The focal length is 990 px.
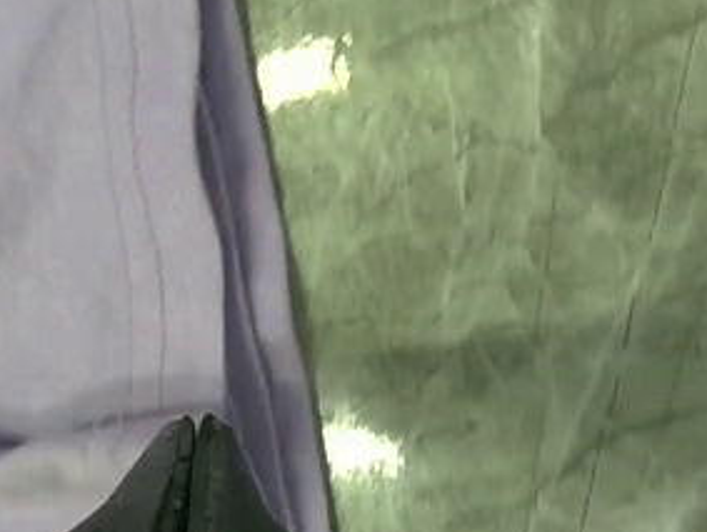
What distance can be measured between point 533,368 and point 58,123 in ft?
0.300

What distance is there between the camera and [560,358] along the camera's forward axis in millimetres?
158

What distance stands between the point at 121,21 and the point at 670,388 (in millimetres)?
104

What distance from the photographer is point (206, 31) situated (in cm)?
16.0

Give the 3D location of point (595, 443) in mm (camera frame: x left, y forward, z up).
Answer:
(-38, 159, -28)

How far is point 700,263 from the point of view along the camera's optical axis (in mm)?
149

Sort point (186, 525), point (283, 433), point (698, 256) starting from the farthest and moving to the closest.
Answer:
point (283, 433)
point (698, 256)
point (186, 525)

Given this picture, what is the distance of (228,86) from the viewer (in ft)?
0.529

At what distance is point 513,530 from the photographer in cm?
16.6

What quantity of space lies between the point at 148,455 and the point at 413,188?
62 millimetres

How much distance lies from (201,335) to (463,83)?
0.060 metres

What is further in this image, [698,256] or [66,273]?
[66,273]

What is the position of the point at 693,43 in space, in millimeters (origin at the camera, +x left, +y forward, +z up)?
(-46, 143, 30)

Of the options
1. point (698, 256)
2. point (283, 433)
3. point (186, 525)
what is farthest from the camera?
point (283, 433)

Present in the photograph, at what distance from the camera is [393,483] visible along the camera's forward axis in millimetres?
170

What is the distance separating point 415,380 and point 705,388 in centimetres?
4.4

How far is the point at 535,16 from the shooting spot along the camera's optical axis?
148mm

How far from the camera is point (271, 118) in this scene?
0.163 metres

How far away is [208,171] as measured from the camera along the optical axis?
16.3 cm

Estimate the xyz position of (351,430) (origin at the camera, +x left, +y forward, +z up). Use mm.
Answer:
(1, 170, -29)

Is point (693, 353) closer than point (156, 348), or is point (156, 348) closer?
point (693, 353)

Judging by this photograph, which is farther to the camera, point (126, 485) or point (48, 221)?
point (48, 221)
